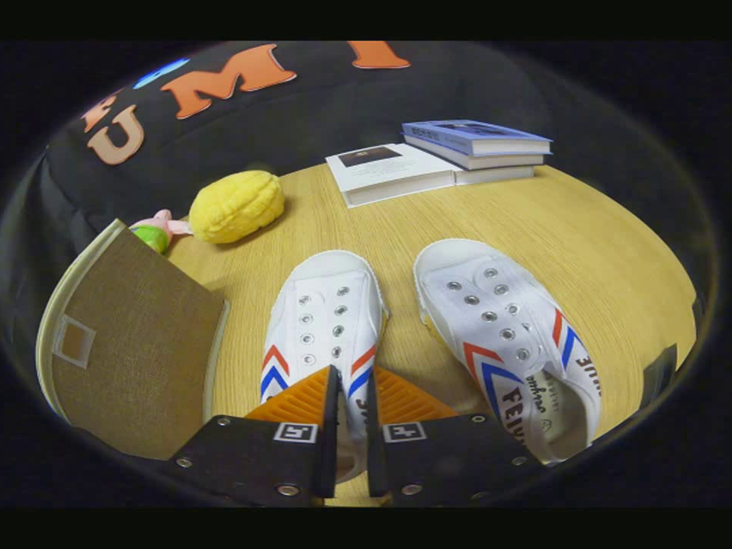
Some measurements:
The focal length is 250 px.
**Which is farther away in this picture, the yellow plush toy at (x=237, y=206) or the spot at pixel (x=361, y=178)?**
The spot at pixel (x=361, y=178)

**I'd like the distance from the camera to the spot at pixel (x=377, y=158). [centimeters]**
~40.4 cm

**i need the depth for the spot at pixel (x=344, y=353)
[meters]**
~0.138 m

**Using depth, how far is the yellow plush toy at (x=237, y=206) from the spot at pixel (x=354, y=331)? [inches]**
~10.2 in

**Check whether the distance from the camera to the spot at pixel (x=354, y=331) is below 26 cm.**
Yep

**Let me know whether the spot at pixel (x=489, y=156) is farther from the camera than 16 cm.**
Yep

